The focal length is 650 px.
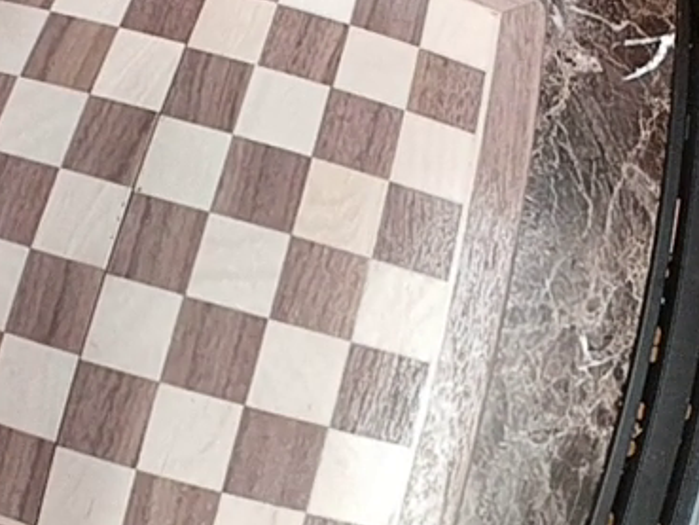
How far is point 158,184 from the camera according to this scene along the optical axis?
22.1cm

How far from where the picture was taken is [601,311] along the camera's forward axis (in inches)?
10.91

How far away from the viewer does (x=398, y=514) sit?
8.51 inches

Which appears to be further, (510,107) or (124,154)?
(510,107)

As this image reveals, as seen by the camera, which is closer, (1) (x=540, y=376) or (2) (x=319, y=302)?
(2) (x=319, y=302)

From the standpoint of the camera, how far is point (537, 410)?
26.1 centimetres

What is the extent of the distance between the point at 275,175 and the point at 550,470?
16.5cm

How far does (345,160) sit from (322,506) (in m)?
0.124

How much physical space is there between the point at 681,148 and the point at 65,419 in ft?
1.016

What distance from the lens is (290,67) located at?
0.242 m

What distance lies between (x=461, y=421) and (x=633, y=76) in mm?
205

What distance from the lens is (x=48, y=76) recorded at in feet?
0.719

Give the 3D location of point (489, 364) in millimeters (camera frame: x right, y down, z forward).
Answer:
(52, 37, 235)

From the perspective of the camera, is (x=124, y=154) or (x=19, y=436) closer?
(x=19, y=436)

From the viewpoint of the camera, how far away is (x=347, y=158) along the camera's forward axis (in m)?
0.239

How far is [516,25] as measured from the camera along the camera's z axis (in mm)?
270

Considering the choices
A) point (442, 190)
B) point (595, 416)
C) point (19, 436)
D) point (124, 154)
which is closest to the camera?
point (19, 436)

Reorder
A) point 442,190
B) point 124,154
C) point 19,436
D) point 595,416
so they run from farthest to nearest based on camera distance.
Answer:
point 595,416, point 442,190, point 124,154, point 19,436

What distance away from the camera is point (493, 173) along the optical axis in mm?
251

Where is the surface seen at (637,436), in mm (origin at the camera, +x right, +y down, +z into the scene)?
(134, 78, 273)

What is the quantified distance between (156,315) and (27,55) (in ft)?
0.371

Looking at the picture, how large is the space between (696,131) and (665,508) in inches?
7.56

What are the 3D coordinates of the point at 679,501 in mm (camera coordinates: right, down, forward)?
(157, 109, 266)
